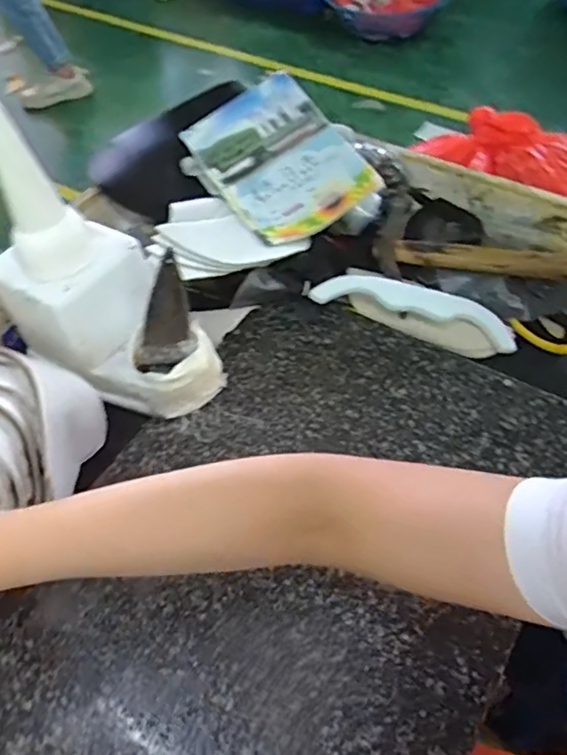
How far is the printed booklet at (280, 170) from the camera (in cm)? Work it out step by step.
Opposite edges: (223, 105), (330, 226)
Physical size ≈ 18.0 cm
Apparent size = √((330 − 223)² + (226 − 105)²) = 162 px
Focal length ≈ 620 px
Distance from the camera = focal length × physical size / apparent size = 620 × 18.0 / 162 = 68.9 cm
